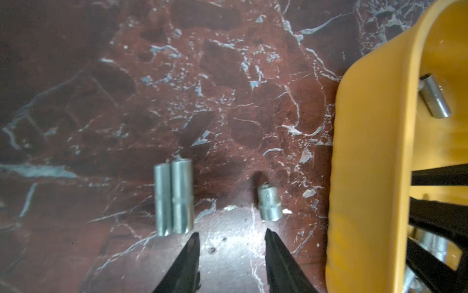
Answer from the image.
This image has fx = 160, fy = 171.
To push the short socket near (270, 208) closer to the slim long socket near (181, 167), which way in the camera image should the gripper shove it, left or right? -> left
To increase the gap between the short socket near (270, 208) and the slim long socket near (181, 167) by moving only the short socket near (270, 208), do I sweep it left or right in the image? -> right
